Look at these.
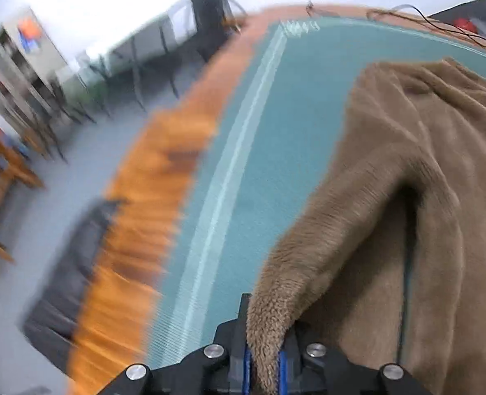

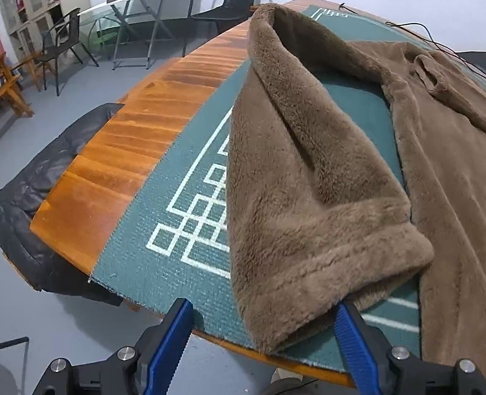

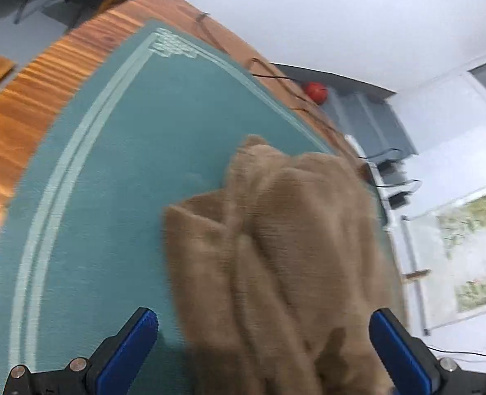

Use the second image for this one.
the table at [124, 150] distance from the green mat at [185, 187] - 8.1 centimetres.
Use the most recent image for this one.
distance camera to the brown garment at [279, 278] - 14.6 centimetres.
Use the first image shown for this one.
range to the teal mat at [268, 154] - 21.2 centimetres.
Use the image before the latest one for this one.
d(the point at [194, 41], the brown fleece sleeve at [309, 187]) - 259.1 centimetres.
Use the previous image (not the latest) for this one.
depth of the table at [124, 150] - 20.3 centimetres.
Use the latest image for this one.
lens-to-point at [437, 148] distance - 141.6 centimetres.
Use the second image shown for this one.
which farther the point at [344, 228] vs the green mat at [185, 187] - The green mat at [185, 187].
